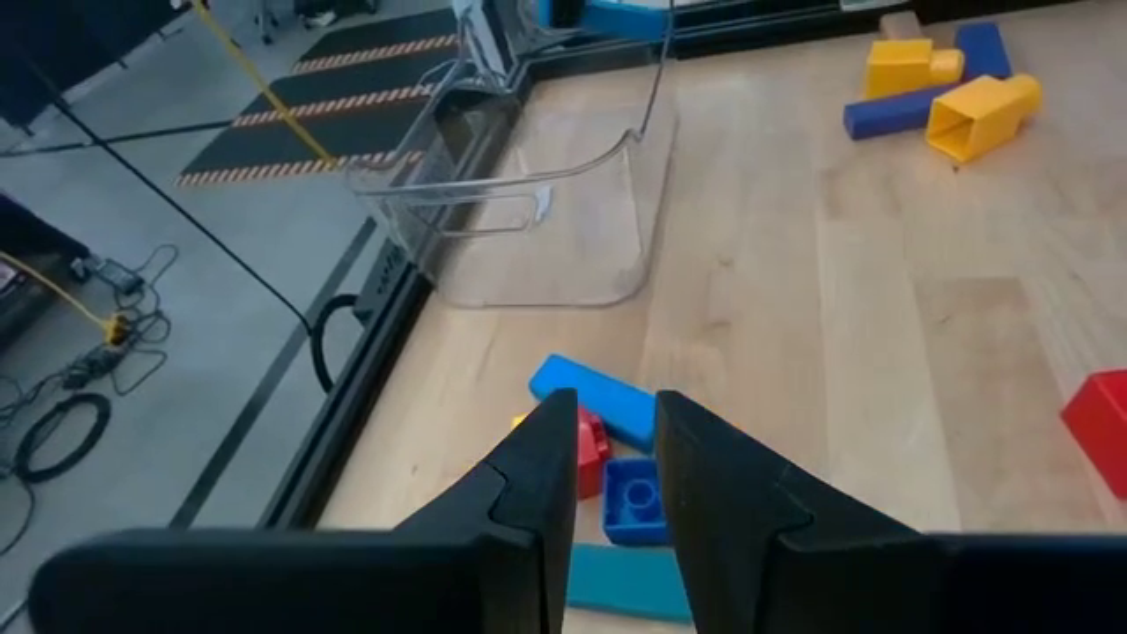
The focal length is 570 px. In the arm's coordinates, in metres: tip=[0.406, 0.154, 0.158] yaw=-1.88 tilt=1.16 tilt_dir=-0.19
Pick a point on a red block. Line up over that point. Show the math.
Red block: pixel (1094, 414)
Spot straight below the gripper: below the image
Offset right in the image ~ 0.163 m
Offset up in the image ~ 0.068 m
Image right, in the arm's axes = (cos(yaw), sin(yaw)) = (cos(-1.88), sin(-1.88)) = (-0.304, -0.953)
Image up, in the arm's axes = (-sin(yaw), cos(yaw)) = (0.953, -0.304)
Move = offset right * image right + offset up * image up = 0.163 * (-0.304, -0.953) + 0.068 * (0.953, -0.304) = (0.015, -0.176) m
Goal = tip + move = (0.406, 0.154) + (0.015, -0.176) = (0.421, -0.022) m
Length of the move = sqrt(0.015**2 + (-0.176)**2) = 0.177 m
Lined up already (within 0.02 m)? 0.177 >= 0.02, so no
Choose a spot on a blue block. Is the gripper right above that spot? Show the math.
Blue block: pixel (636, 527)
Spot straight below the gripper: below the image
Offset right in the image ~ -0.021 m
Offset up in the image ~ 0.045 m
Image right, in the arm's axes = (cos(yaw), sin(yaw)) = (cos(-1.88), sin(-1.88)) = (-0.304, -0.953)
Image up, in the arm's axes = (-sin(yaw), cos(yaw)) = (0.953, -0.304)
Move = offset right * image right + offset up * image up = -0.021 * (-0.304, -0.953) + 0.045 * (0.953, -0.304) = (0.049, 0.006) m
Goal = tip + move = (0.406, 0.154) + (0.049, 0.006) = (0.455, 0.160) m
Length of the move = sqrt(0.049**2 + 0.006**2) = 0.049 m
Lined up (within 0.02 m)? 0.049 >= 0.02, so no
